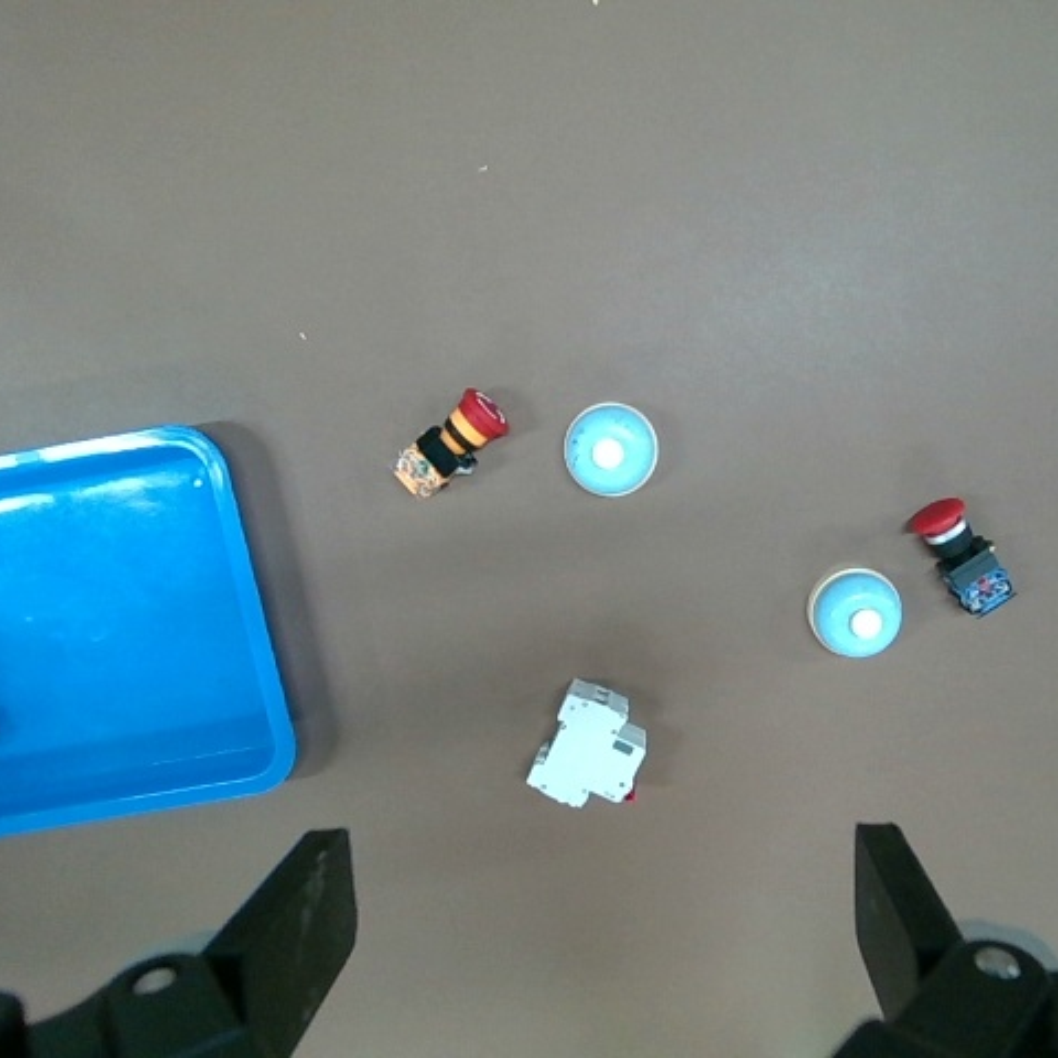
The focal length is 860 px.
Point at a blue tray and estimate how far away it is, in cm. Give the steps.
Position in the image: (109, 633)
Opposite edges: (66, 445), (125, 811)
Span in the image = √((125 − 66)² + (811 − 445)²) = 371 px
Actual span ≈ 26.0 cm
Distance = focal length × actual span / span in the image = 860 × 26.0 / 371 = 60.3 cm
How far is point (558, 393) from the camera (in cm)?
58.6
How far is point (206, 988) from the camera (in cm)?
10.2
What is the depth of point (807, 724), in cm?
62.2
